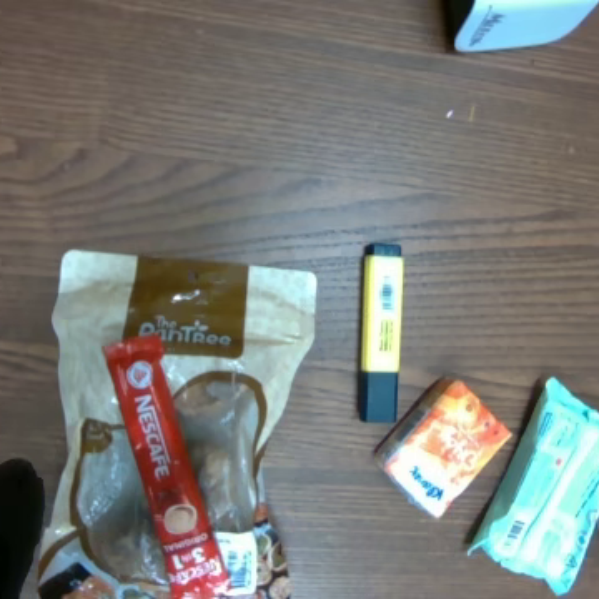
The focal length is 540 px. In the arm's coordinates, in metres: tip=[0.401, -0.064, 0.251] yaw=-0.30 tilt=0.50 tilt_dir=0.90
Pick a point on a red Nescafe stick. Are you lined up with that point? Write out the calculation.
Red Nescafe stick: at (197, 573)
Spot straight below the gripper: (245, 359)
Error right in the image ≈ -0.027 m
Error up in the image ≈ -0.121 m
Image right, in the arm's axes = (cos(yaw), sin(yaw)) = (cos(-0.30), sin(-0.30)) = (0.955, -0.296)
Image up, in the arm's axes = (-sin(yaw), cos(yaw)) = (0.296, 0.955)
Move = error right × image right + error up × image up = -0.027 × (0.955, -0.296) + (-0.121) × (0.296, 0.955) = (-0.062, -0.108) m
New position = tip + move = (0.401, -0.064) + (-0.062, -0.108) = (0.339, -0.172) m
Length of the move = √((-0.062)² + (-0.108)²) = 0.125 m
Lined up (within 0.02 m)? 0.125 ≥ 0.02, so no
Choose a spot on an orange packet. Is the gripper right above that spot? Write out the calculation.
Orange packet: at (448, 435)
Spot straight below the gripper: (245, 359)
Error right in the image ≈ 0.128 m
Error up in the image ≈ -0.049 m
Image right, in the arm's axes = (cos(yaw), sin(yaw)) = (cos(-0.30), sin(-0.30)) = (0.955, -0.296)
Image up, in the arm's axes = (-sin(yaw), cos(yaw)) = (0.296, 0.955)
Move = error right × image right + error up × image up = 0.128 × (0.955, -0.296) + (-0.049) × (0.296, 0.955) = (0.108, -0.085) m
New position = tip + move = (0.401, -0.064) + (0.108, -0.085) = (0.509, -0.149) m
Length of the move = √(0.108² + (-0.085)²) = 0.137 m
Lined up (within 0.02 m)? 0.137 ≥ 0.02, so no
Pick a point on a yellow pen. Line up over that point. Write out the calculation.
Yellow pen: at (381, 277)
Spot straight below the gripper: (245, 359)
Error right in the image ≈ 0.087 m
Error up in the image ≈ 0.051 m
Image right, in the arm's axes = (cos(yaw), sin(yaw)) = (cos(-0.30), sin(-0.30)) = (0.955, -0.296)
Image up, in the arm's axes = (-sin(yaw), cos(yaw)) = (0.296, 0.955)
Move = error right × image right + error up × image up = 0.087 × (0.955, -0.296) + 0.051 × (0.296, 0.955) = (0.098, 0.023) m
New position = tip + move = (0.401, -0.064) + (0.098, 0.023) = (0.499, -0.041) m
Length of the move = √(0.098² + 0.023²) = 0.101 m
Lined up before moving (within 0.02 m)? 0.101 ≥ 0.02, so no
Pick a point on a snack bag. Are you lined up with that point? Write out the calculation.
Snack bag: at (227, 313)
Spot straight below the gripper: (245, 359)
Error right in the image ≈ -0.011 m
Error up in the image ≈ 0.027 m
Image right, in the arm's axes = (cos(yaw), sin(yaw)) = (cos(-0.30), sin(-0.30)) = (0.955, -0.296)
Image up, in the arm's axes = (-sin(yaw), cos(yaw)) = (0.296, 0.955)
Move = error right × image right + error up × image up = -0.011 × (0.955, -0.296) + 0.027 × (0.296, 0.955) = (-0.003, 0.029) m
New position = tip + move = (0.401, -0.064) + (-0.003, 0.029) = (0.398, -0.035) m
Length of the move = √((-0.003)² + 0.029²) = 0.029 m
Lined up (within 0.02 m)? 0.029 ≥ 0.02, so no
